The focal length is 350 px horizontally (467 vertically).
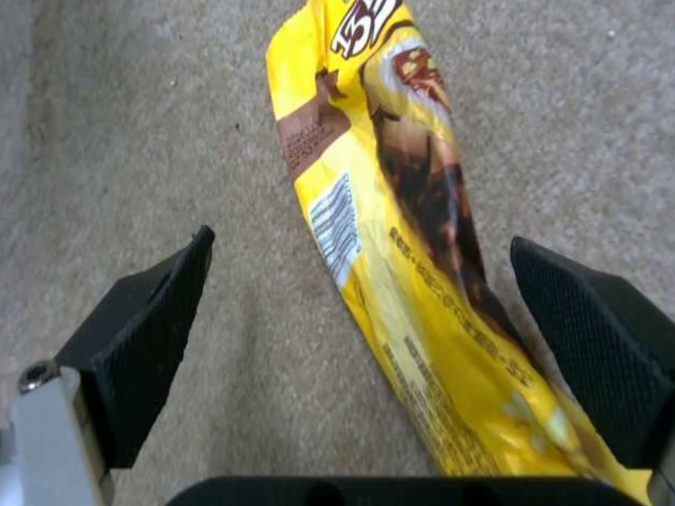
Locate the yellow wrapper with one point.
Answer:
(393, 267)

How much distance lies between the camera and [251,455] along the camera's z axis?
5.73 inches

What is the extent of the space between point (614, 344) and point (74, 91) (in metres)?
0.265

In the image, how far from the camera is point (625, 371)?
0.076 meters

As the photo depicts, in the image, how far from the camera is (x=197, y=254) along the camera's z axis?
0.111m

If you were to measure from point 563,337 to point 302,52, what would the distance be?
0.399 feet

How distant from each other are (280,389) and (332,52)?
0.104 m

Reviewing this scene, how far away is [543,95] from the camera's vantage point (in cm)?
14.4

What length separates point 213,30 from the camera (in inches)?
7.46

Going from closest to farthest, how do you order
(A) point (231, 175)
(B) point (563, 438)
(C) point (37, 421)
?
(C) point (37, 421) → (B) point (563, 438) → (A) point (231, 175)

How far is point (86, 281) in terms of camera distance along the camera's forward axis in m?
0.180

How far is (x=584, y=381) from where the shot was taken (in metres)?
0.089

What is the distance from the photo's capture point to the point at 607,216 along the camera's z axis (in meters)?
0.131

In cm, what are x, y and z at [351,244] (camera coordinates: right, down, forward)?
(0.5, -0.2, 13.0)

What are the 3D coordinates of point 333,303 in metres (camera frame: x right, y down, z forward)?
(-0.002, 0.016, 0.149)

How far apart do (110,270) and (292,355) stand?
10.3 centimetres

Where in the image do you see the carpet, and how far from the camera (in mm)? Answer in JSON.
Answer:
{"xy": [135, 139], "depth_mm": 188}

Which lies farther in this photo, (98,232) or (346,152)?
(98,232)

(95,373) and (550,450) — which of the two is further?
(550,450)
